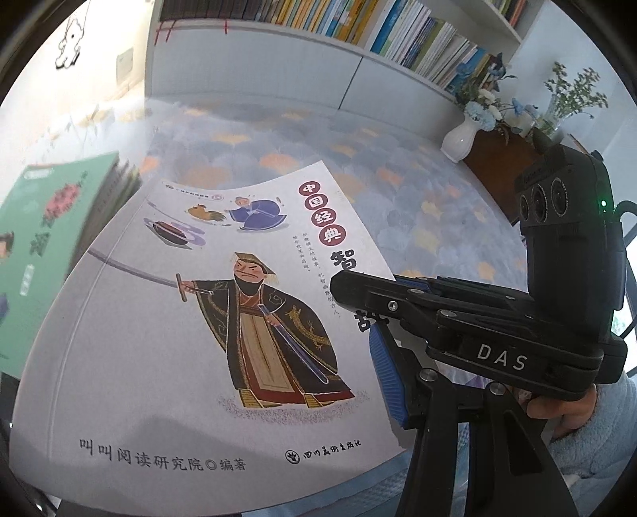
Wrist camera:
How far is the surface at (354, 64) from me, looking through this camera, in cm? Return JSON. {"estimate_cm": 43.2}
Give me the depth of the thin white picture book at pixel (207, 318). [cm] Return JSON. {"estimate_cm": 12.0}
